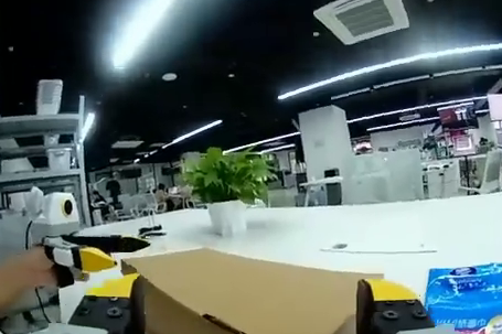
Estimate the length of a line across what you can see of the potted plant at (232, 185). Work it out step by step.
Real span ≈ 28.0 cm
Opposite edges: (205, 202), (268, 164)
Span in pixels = √((268 - 205)² + (202 - 164)²) = 74 px
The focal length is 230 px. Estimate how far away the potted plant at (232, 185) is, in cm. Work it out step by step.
Distance from the camera = focal length · real span / span in pixels = 230 · 28.0 / 74 = 87.0 cm
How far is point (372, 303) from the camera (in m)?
0.07
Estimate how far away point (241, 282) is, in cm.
21.4
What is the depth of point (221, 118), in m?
5.17
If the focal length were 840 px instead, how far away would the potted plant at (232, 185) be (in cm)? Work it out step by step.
Distance from the camera = focal length · real span / span in pixels = 840 · 28.0 / 74 = 317.8 cm
